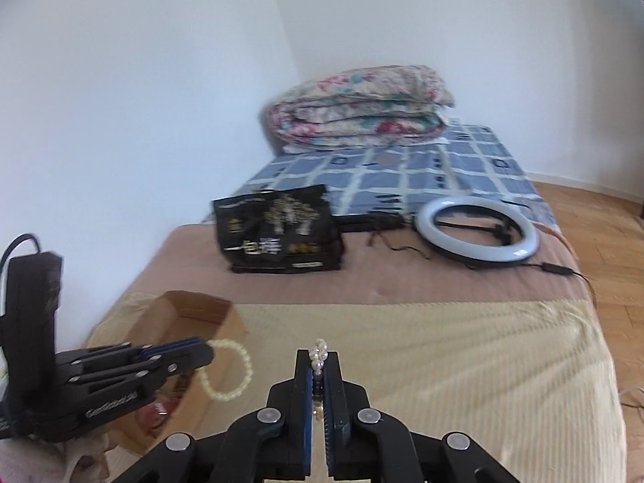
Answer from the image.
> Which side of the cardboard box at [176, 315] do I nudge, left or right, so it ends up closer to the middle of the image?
Left
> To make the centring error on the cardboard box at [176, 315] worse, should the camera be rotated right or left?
Right
